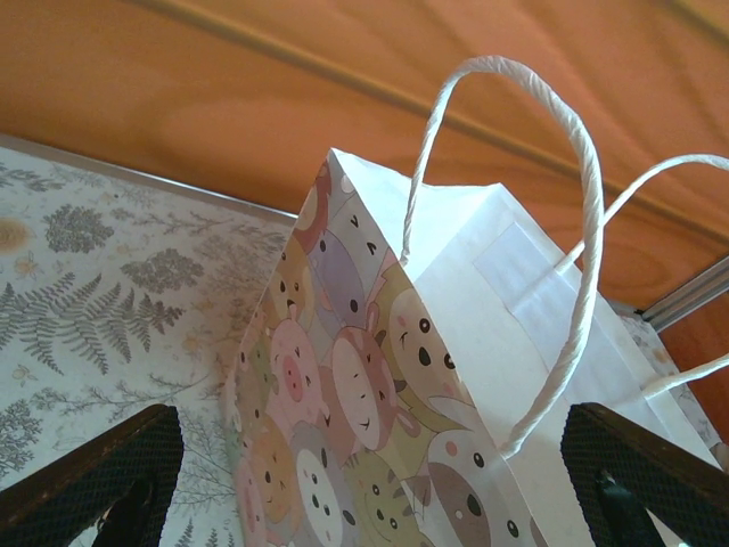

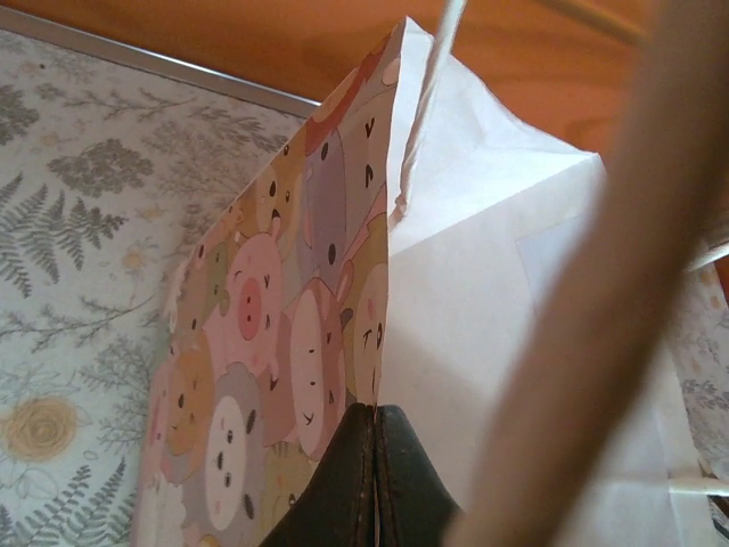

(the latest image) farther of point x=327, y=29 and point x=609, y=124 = point x=609, y=124
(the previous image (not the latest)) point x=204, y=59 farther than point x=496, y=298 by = 174mm
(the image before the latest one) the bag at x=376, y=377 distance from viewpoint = 185mm
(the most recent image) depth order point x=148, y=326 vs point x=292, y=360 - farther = point x=148, y=326
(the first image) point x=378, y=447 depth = 186mm
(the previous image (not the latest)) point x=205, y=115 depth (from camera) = 491mm
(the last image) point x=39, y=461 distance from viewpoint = 282mm
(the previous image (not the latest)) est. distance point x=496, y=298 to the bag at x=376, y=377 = 119mm
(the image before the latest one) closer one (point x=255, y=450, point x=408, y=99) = point x=255, y=450
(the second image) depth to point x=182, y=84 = 424mm
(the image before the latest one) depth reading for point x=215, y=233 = 496mm
